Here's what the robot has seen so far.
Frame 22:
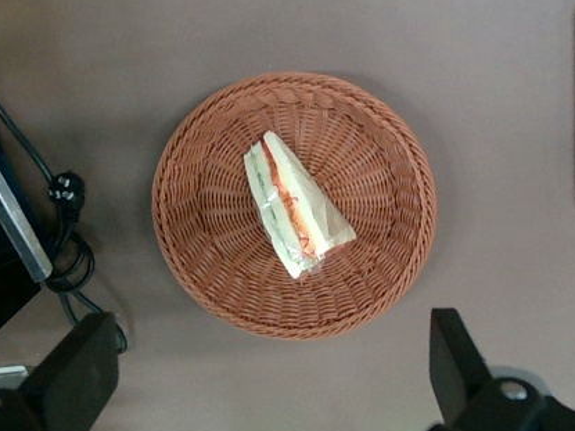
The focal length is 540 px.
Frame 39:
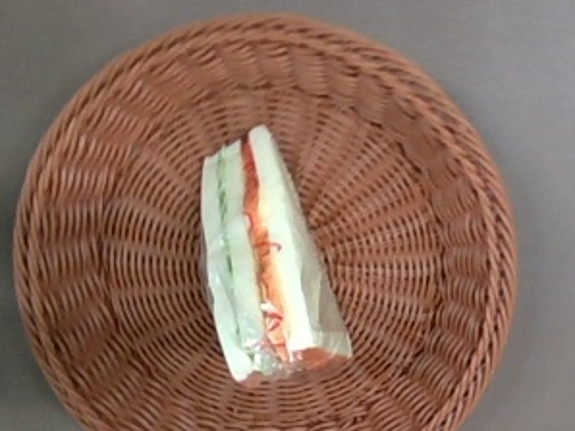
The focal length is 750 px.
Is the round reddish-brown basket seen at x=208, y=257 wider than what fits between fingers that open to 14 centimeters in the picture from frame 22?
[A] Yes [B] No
[A]
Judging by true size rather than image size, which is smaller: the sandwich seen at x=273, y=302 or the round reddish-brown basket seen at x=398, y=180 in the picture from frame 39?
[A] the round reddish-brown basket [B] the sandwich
[B]
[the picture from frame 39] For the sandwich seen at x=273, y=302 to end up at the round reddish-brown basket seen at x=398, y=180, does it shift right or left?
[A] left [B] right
[B]
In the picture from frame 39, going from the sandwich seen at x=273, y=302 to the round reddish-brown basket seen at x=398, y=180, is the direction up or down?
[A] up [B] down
[A]
